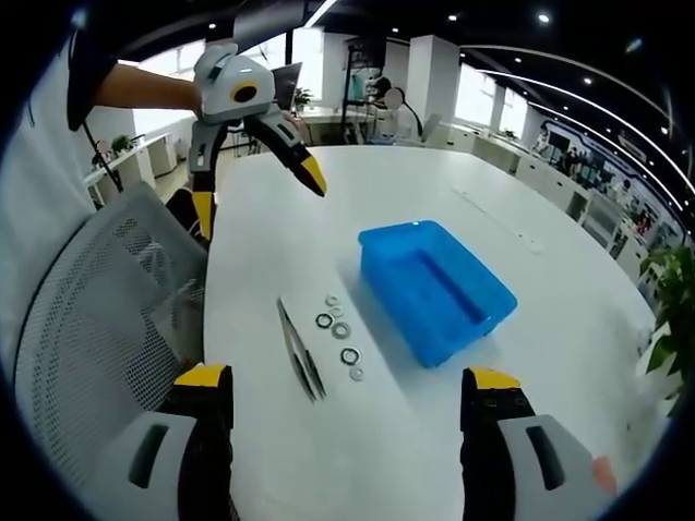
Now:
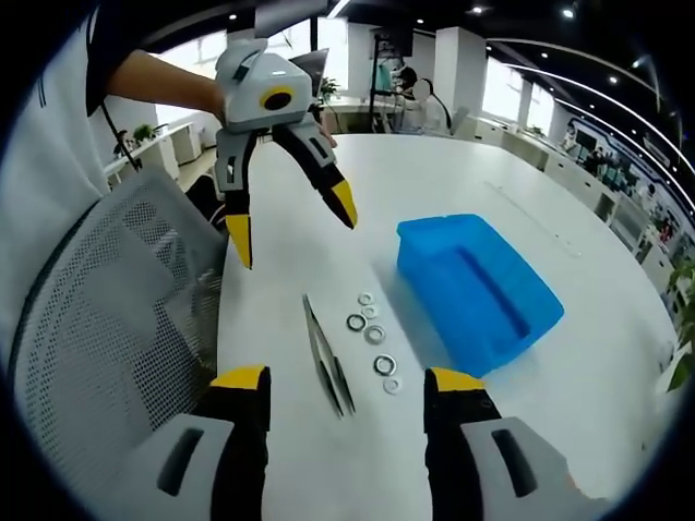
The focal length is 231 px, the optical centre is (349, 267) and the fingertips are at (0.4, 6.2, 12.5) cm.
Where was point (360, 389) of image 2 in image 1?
[330, 377]
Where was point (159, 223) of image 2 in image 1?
[143, 235]
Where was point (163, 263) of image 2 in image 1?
[147, 271]
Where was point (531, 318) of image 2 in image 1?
[486, 311]
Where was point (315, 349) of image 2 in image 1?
[289, 344]
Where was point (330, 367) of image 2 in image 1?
[302, 359]
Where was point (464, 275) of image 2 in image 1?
[422, 275]
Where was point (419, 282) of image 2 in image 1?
[379, 284]
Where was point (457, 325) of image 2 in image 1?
[412, 318]
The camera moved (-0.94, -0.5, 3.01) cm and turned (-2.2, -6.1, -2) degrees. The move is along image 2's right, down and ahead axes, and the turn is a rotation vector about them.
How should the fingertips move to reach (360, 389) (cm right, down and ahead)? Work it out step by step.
Same point in image 1: (330, 377)
Lens distortion: too large to triangulate
Estimated depth ≈ 16.2 cm
Right of the camera ≈ 0.8 cm
Down from the camera ≈ 9.6 cm
From the fingertips = (right, down, depth) - fingertips = (0.8, 9.6, 16.2) - (0.4, 6.2, 12.5) = (0.4, 3.4, 3.7) cm
If I closed now, would that point be between the fingertips? no
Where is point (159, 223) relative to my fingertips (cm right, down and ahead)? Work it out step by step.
Same point in image 1: (143, 235)
Lens distortion: too large to triangulate
Estimated depth ≈ 19.7 cm
Right of the camera ≈ -22.0 cm
Down from the camera ≈ -5.0 cm
From the fingertips = (right, down, depth) - fingertips = (-22.0, -5.0, 19.7) - (0.4, 6.2, 12.5) = (-22.4, -11.2, 7.2) cm
If I closed now, would that point be between the fingertips? no
